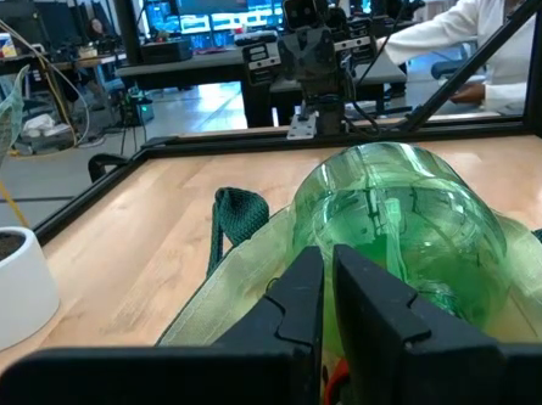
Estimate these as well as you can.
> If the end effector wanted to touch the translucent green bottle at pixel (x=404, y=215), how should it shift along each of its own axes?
Right by 2.8 centimetres, up by 0.4 centimetres and forward by 2.1 centimetres.
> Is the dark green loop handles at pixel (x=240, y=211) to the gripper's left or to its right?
Left.
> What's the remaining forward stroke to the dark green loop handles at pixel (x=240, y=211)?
6.6 centimetres.
